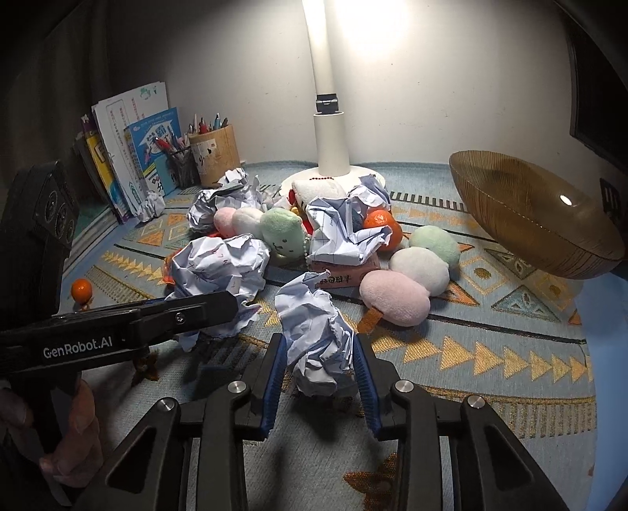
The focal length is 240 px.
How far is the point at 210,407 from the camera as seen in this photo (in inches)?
2.55

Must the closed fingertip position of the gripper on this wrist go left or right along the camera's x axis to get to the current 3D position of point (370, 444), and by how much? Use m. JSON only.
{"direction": "right", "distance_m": 0.030}

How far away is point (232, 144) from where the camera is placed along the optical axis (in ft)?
1.35

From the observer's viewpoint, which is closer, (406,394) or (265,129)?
(406,394)

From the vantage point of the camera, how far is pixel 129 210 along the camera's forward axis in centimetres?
42.7

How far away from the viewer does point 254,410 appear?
70 millimetres

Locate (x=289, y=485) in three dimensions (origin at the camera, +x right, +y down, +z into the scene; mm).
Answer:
(-15, 116, 99)

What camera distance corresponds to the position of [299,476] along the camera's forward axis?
10.3cm

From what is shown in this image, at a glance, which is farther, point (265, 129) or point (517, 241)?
point (265, 129)

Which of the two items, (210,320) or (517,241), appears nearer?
(210,320)

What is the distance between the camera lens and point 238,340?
177 mm

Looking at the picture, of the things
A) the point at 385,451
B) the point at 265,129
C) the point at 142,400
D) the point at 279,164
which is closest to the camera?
the point at 385,451

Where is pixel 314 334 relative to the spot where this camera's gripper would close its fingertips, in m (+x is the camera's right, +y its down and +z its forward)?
(-0.002, -0.011, -0.022)

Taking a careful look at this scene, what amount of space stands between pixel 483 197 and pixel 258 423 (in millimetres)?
231

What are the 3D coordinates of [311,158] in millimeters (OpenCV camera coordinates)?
(-9, -231, 426)

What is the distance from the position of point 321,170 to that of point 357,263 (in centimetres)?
24.2

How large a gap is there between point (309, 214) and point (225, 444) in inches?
6.91

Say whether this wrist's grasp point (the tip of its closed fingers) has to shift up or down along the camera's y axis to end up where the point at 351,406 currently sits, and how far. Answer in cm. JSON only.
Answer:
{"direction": "down", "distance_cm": 4.1}

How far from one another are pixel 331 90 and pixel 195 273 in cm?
31.0

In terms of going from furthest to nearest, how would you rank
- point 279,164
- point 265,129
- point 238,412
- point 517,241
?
1. point 279,164
2. point 265,129
3. point 517,241
4. point 238,412

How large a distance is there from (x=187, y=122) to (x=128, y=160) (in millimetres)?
174

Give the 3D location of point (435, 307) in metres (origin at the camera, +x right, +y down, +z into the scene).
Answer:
(0.096, 0.023, 0.178)

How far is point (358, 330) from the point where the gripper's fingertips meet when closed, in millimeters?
41

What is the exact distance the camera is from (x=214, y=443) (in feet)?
0.17

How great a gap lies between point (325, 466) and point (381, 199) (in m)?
0.23

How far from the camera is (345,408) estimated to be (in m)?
0.13

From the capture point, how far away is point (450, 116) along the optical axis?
0.27 m
